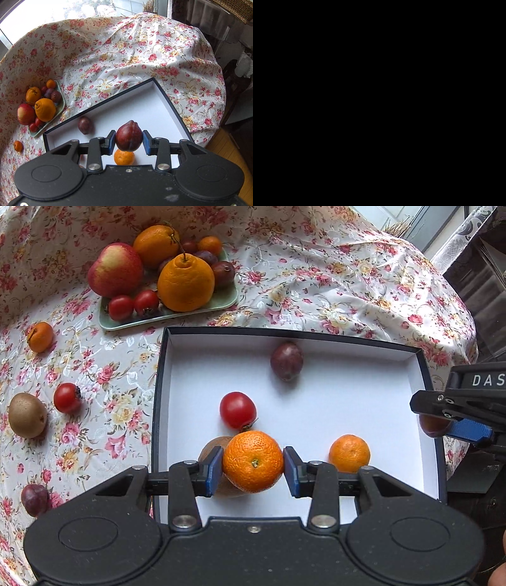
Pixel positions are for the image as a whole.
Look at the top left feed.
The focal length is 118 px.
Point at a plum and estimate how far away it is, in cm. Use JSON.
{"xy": [128, 136], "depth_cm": 11.3}
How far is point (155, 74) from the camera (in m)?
0.301
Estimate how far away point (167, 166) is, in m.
0.056
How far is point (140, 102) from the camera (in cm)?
28.6
